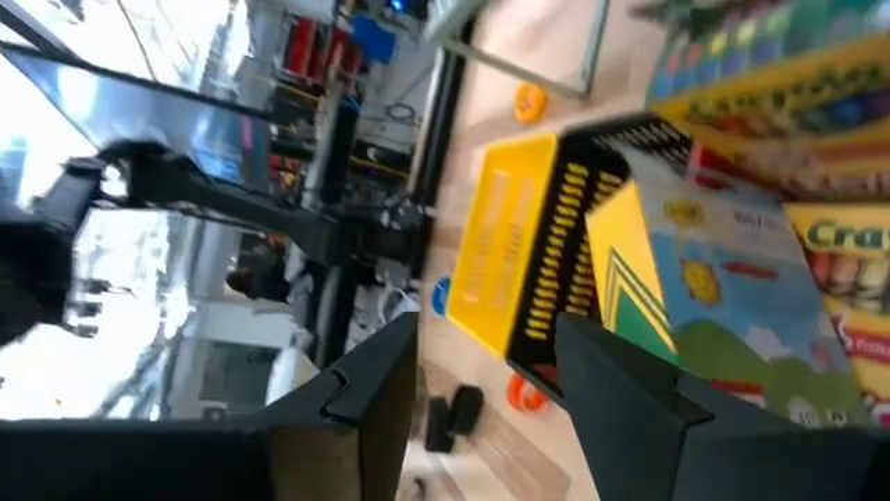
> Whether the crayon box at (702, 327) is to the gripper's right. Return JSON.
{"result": true}
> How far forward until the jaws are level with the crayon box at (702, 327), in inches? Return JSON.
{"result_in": 1.1}
